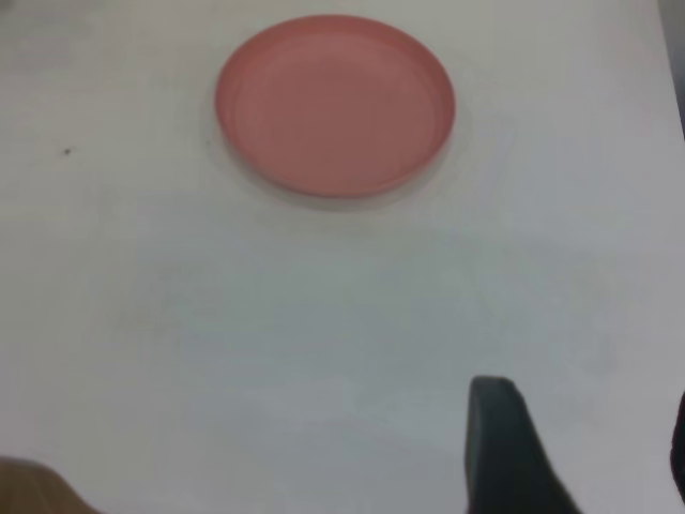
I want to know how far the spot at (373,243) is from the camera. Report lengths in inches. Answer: 19.9 inches from the camera.
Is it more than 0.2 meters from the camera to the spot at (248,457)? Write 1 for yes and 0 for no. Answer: 1
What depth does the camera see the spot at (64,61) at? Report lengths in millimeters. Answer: 590 millimeters from the camera.
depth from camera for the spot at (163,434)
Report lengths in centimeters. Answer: Looks like 42.5 centimeters.
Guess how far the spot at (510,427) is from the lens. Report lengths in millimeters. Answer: Around 103 millimeters.
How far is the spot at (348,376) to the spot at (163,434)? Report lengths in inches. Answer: Close to 5.0 inches.
